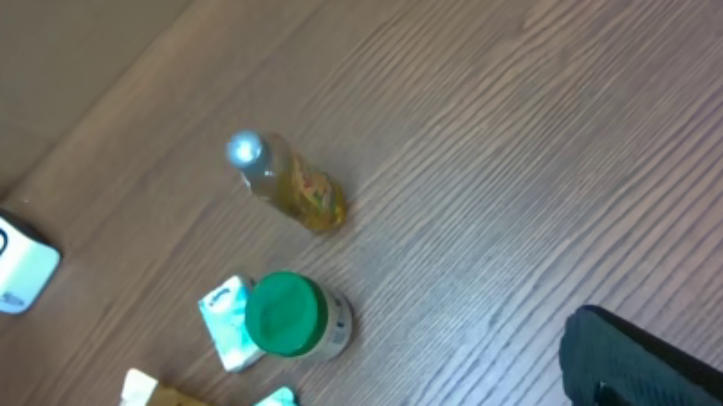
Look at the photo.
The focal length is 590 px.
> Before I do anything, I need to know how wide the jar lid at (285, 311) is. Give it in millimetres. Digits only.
69
